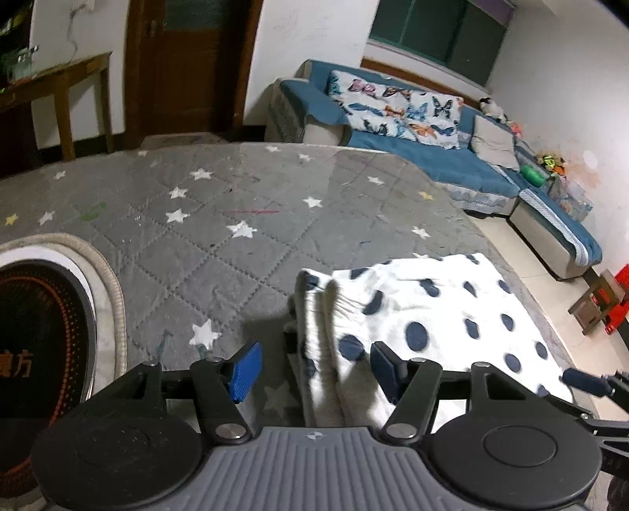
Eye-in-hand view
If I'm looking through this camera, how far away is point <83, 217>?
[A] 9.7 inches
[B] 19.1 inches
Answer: A
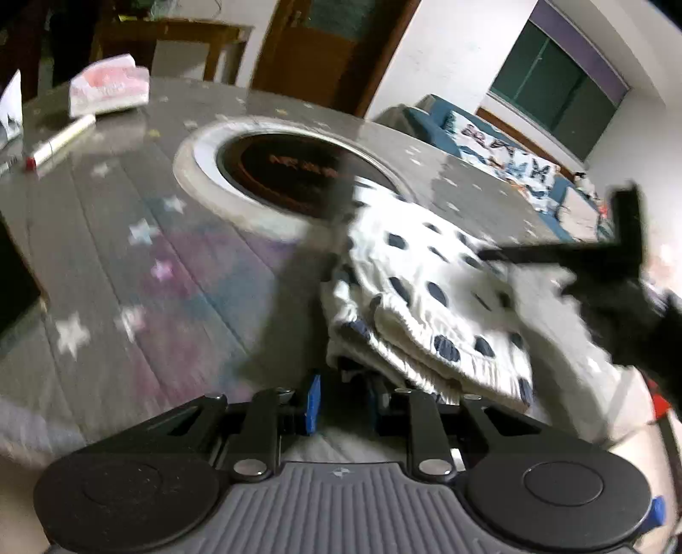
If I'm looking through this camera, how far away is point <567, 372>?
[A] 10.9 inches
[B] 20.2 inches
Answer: A
